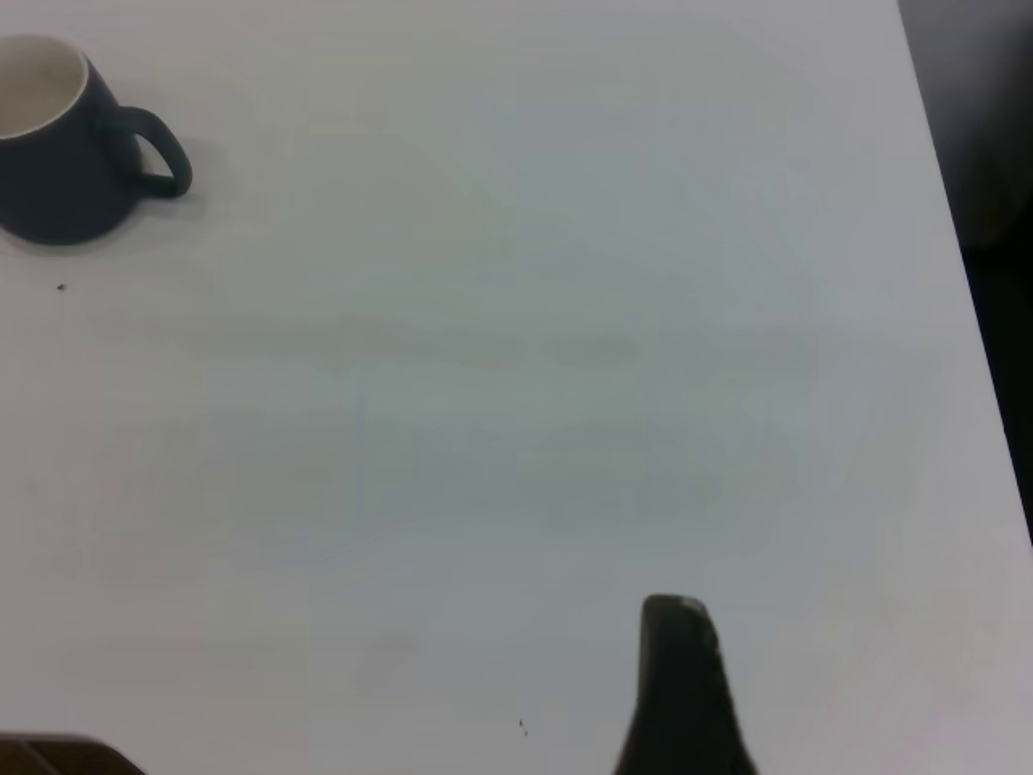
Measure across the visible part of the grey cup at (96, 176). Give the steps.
Actual span ≈ 9.6 cm
Edges: (96, 70), (96, 238)
Span in the image = 238 - 70 = 168 px
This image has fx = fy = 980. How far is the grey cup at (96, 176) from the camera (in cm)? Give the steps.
Distance from the camera = focal length × actual span / span in the image = 980 × 9.6 / 168 = 56.0 cm
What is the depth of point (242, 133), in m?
0.60
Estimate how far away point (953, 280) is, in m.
0.55
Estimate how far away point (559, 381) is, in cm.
52.4
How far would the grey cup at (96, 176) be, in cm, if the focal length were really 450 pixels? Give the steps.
Distance from the camera = focal length × actual span / span in the image = 450 × 9.6 / 168 = 25.7 cm
